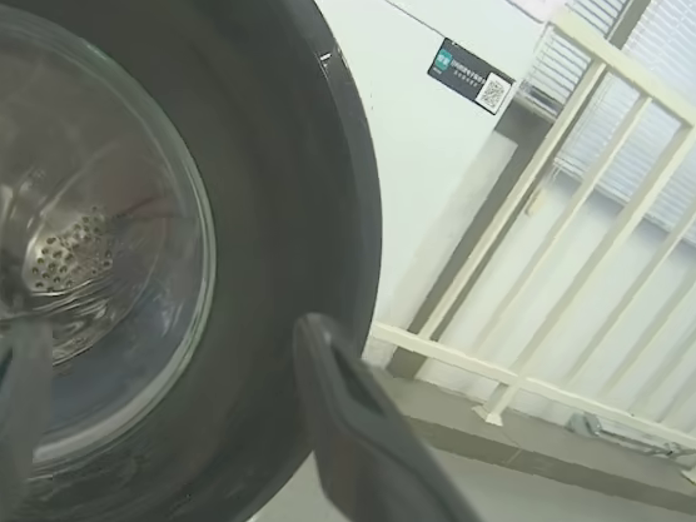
Estimate the camera's range to pixel (x=94, y=103).
Answer:
around 12.9 inches
camera to pixel (x=687, y=118) distance pls
Answer:
around 68.2 inches
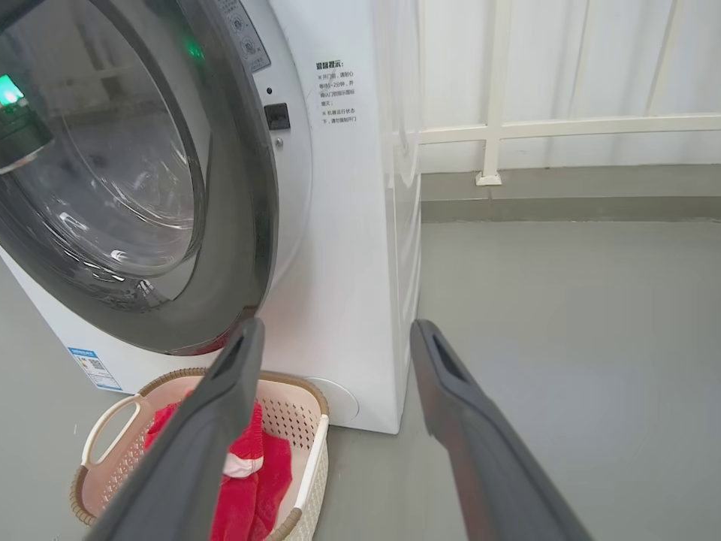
Estimate the camera's range to the blue sticker at (x=88, y=364).
Answer:
around 24.0 inches
camera to pixel (x=507, y=264) distance pls
Answer:
around 34.5 inches
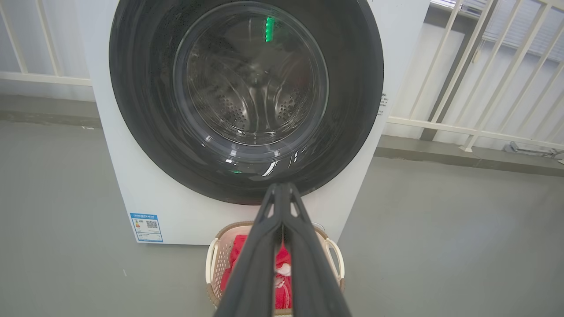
Estimate the camera's range to pixel (x=448, y=281).
Answer:
around 23.8 inches
camera to the door at (x=352, y=88) distance pls
Answer:
around 15.2 inches
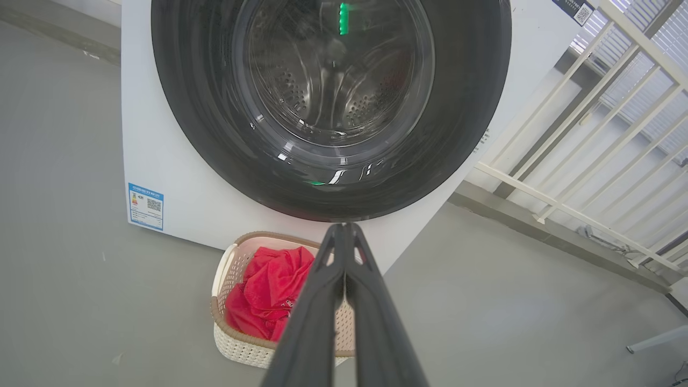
Estimate the camera's range to the white railing at (x=564, y=162).
Answer:
around 56.6 inches
camera to pixel (x=223, y=44) distance pls
Answer:
around 13.9 inches
